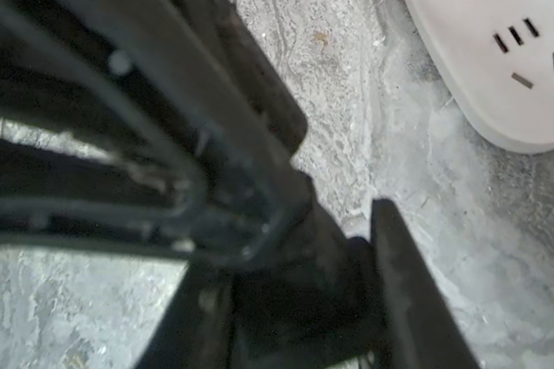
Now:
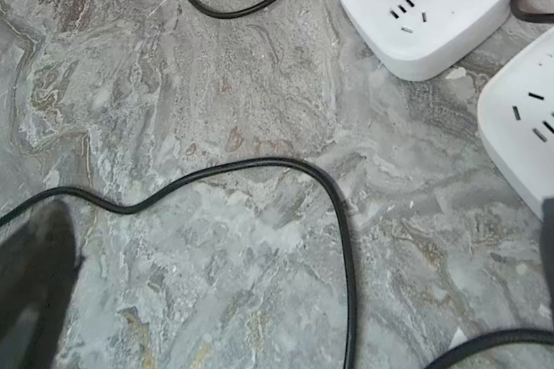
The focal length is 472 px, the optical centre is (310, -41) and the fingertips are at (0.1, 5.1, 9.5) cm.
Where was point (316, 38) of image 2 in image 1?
[349, 26]
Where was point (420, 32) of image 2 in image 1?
[549, 92]
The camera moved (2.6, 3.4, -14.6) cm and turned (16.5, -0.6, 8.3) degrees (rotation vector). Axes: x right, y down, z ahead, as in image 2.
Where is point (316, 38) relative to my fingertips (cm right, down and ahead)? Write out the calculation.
In image 1: (349, 26)
Lens distortion: small
Corrected for the turn = (349, 26) rotated by (-16.5, 0.6, -8.3) degrees = (378, 167)
Shift in y = 167 - 38 = 129 px
Pixels from centre = 167 - (-41) = 208 px
Depth = (focal length · move down - pixels from centre · move ahead) / shift = (472 · 3.4 - 208 · (-14.6)) / 129 = (1604.8 - (-3036.8)) / 129 = 4641.6 / 129 = 36.0 cm
Right of the camera ≈ 0.4 cm
Down from the camera ≈ 5.7 cm
Offset = (right, down, depth) - fingertips = (0.4, 5.7, 36.0) - (0.1, 5.1, 9.5) = (0.3, 0.6, 26.5) cm
Is that point where the fingertips would close? no
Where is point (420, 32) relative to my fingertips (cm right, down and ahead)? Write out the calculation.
In image 1: (549, 92)
Lens distortion: small
Corrected for the turn = (549, 92) rotated by (-16.5, 0.6, -8.3) degrees = (615, 213)
Shift in x = 615 - 420 = 195 px
Pixels from centre = 615 - 310 = 305 px
Depth = (focal length · move right - pixels from centre · move ahead) / shift = (472 · 2.6 - 305 · (-14.6)) / 195 = (1227.2 - (-4453)) / 195 = 5680.2 / 195 = 29.1 cm
Right of the camera ≈ 6.8 cm
Down from the camera ≈ 4.2 cm
Offset = (right, down, depth) - fingertips = (6.8, 4.2, 29.1) - (0.1, 5.1, 9.5) = (6.7, -0.9, 19.6) cm
Is that point where the fingertips would close? no
